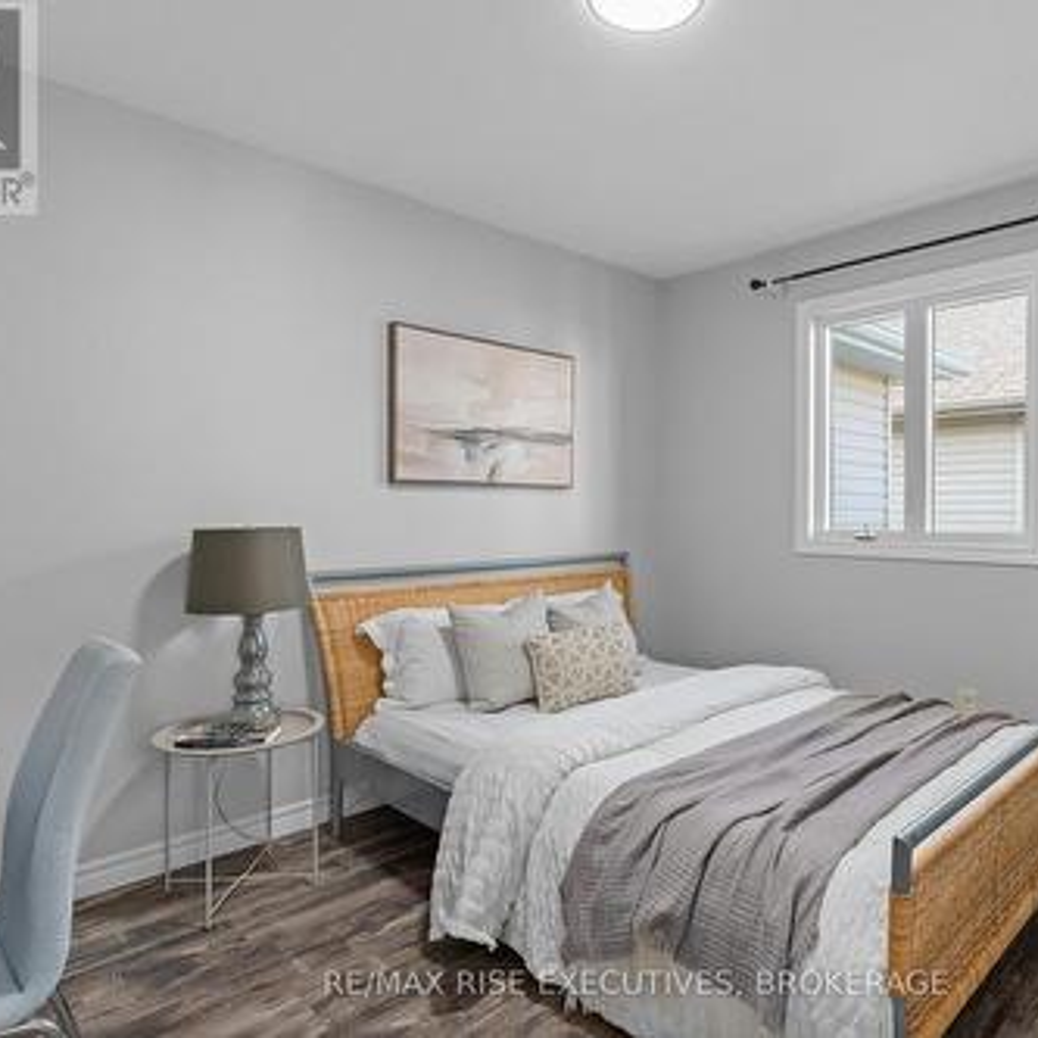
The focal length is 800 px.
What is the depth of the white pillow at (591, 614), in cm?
344.4
